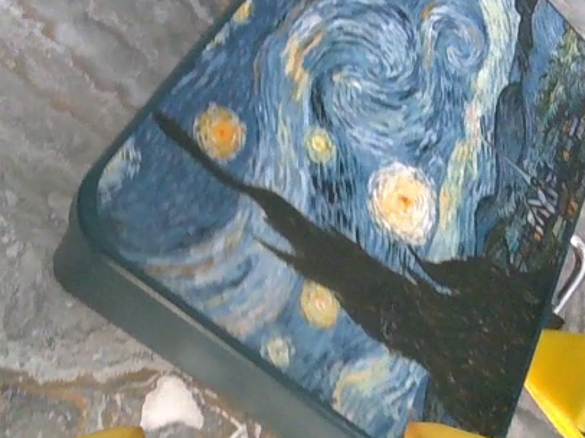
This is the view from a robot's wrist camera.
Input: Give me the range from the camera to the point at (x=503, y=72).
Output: Approx. 0.189 m.
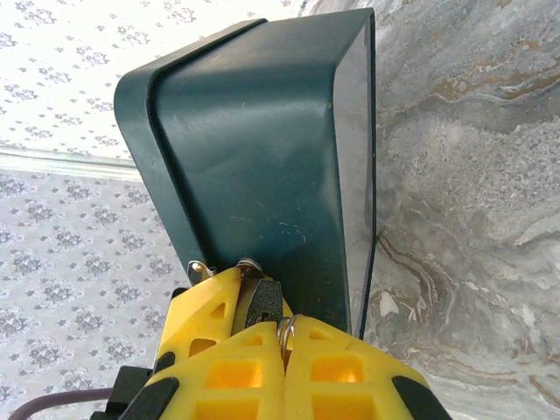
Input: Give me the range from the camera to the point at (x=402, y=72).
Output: Approx. 0.256 m.
